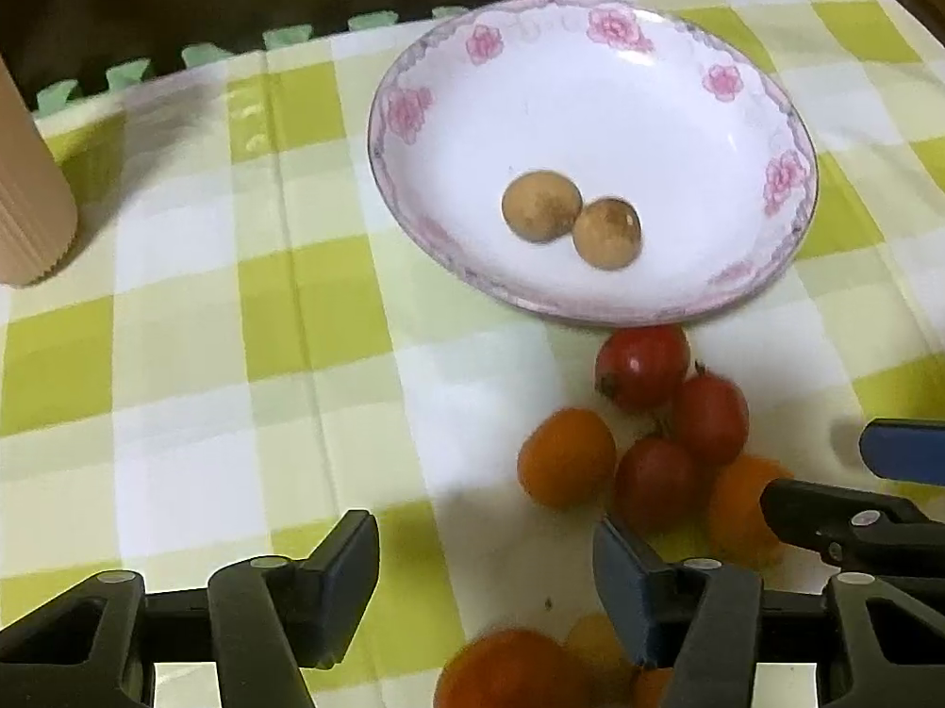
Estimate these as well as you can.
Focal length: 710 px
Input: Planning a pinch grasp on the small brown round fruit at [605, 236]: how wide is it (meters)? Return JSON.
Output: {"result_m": 0.025}
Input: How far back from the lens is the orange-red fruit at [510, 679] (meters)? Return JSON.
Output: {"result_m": 0.172}
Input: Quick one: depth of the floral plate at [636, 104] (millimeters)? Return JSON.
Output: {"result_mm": 305}
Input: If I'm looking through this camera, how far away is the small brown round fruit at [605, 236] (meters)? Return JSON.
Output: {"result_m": 0.246}
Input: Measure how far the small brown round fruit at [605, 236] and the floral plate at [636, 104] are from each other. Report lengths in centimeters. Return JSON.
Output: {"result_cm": 9.9}
